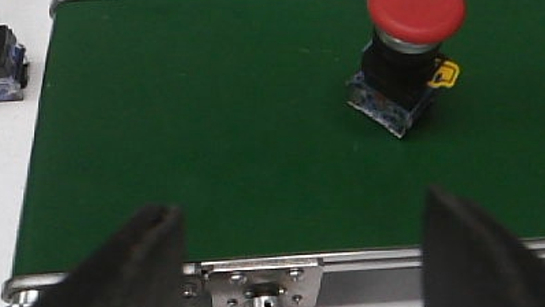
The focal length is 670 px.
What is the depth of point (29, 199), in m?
0.296
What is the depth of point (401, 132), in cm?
31.3
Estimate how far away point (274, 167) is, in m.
0.306
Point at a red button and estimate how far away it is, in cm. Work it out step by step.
Pixel: (415, 6)
Edge pixels: (367, 6), (463, 6)
Size in the image = 463 - 367 = 96 px
True size ≈ 3.8 cm
Distance from the camera = focal length · true size / size in the image = 670 · 3.8 / 96 = 26.5 cm
